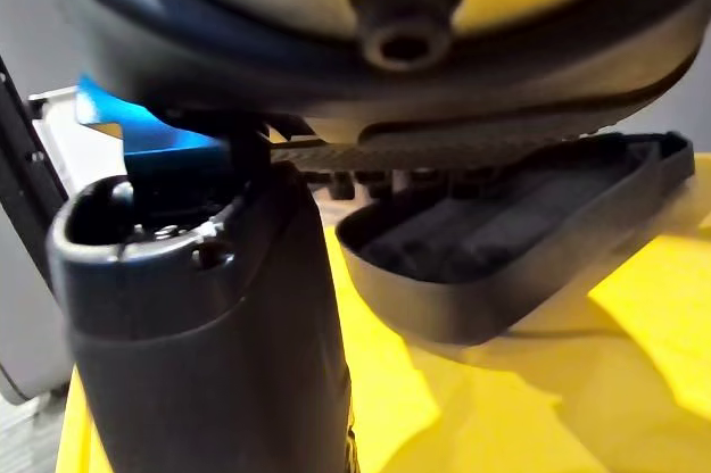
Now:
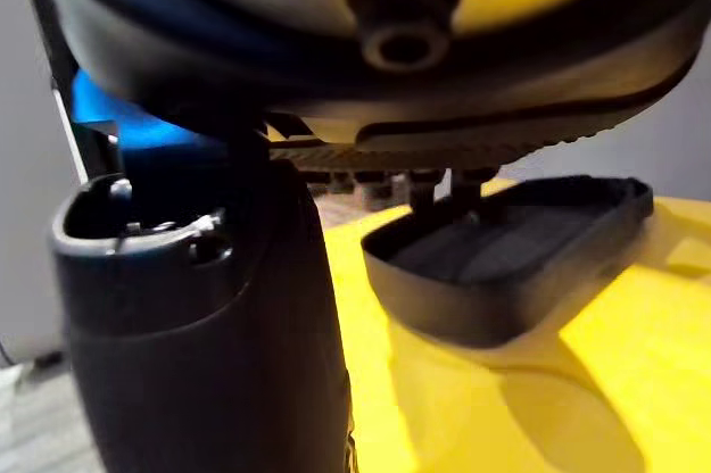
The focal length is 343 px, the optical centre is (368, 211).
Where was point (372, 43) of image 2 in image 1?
on the gripper
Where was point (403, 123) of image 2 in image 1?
on the gripper
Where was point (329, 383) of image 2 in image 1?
on the gripper
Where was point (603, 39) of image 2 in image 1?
on the gripper
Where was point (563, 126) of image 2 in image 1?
on the gripper
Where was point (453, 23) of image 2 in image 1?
on the gripper
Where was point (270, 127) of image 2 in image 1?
on the gripper
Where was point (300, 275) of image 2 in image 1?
on the gripper
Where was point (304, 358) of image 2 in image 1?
on the gripper
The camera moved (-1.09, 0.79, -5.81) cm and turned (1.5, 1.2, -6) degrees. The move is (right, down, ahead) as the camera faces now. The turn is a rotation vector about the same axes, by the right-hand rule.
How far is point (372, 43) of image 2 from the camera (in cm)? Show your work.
Match in image 1: it moves with the camera, so can't triangulate
Depth ≈ 4.5 cm
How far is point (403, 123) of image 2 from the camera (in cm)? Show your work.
Match in image 1: it moves with the camera, so can't triangulate
Depth ≈ 6.5 cm
